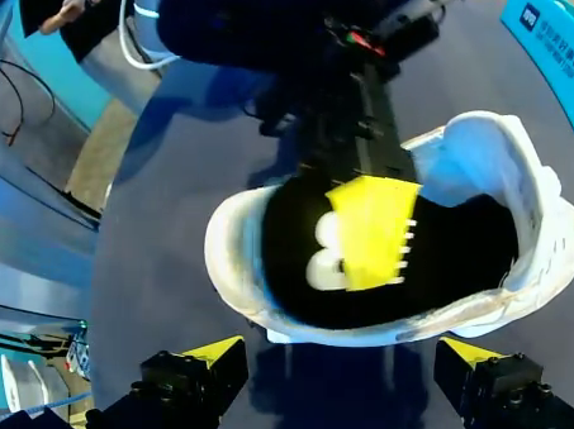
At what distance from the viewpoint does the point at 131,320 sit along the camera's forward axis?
22.4cm

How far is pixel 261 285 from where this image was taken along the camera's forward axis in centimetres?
11.2

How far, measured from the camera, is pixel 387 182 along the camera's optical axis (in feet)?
0.259

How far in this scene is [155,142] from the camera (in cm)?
30.7

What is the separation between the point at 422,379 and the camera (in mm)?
154

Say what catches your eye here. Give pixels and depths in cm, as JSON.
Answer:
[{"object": "shoe", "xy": [527, 187], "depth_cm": 5.6}]

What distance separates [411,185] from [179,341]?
223 millimetres

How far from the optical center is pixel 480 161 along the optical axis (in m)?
0.083

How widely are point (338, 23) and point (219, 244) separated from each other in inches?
3.89

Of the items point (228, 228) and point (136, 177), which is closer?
point (228, 228)

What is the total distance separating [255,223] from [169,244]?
16.5 centimetres

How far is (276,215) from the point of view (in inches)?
4.74

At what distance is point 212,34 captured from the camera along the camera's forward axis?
0.097 m

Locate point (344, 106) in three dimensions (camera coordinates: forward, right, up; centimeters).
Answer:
(9.3, 2.0, 4.1)

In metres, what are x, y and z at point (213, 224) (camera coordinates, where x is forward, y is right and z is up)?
(0.104, -0.029, -0.003)

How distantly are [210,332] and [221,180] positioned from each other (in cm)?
14.1

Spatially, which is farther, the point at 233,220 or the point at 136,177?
the point at 136,177

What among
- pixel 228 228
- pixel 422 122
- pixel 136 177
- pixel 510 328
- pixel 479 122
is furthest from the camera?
pixel 136 177
